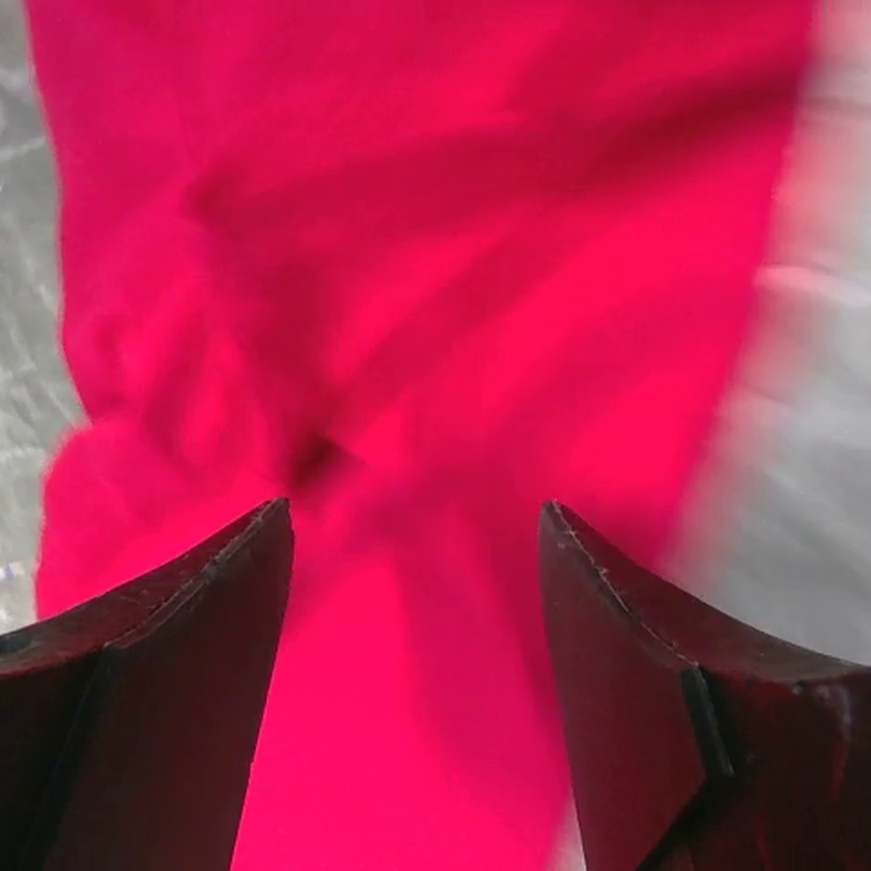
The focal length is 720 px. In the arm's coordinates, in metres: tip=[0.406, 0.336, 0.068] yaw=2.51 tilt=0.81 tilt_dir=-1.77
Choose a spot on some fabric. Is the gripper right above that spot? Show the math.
Fabric: at (412, 262)
Going straight down, the gripper lands at: (473, 485)
Gap right in the image ≈ -0.014 m
Gap up in the image ≈ 0.055 m
Image right, in the arm's axes = (cos(yaw), sin(yaw)) = (cos(2.51), sin(2.51)) = (-0.807, 0.590)
Image up, in the arm's axes = (-sin(yaw), cos(yaw)) = (-0.590, -0.807)
Move = gap right · image right + gap up · image up = -0.014 · (-0.807, 0.590) + 0.055 · (-0.590, -0.807) = (-0.021, -0.053) m
Target = tip + move = (0.406, 0.336) + (-0.021, -0.053) = (0.385, 0.283) m
Distance to move = √((-0.021)² + (-0.053)²) = 0.057 m
Lined up (within 0.02 m)? 0.057 ≥ 0.02, so no
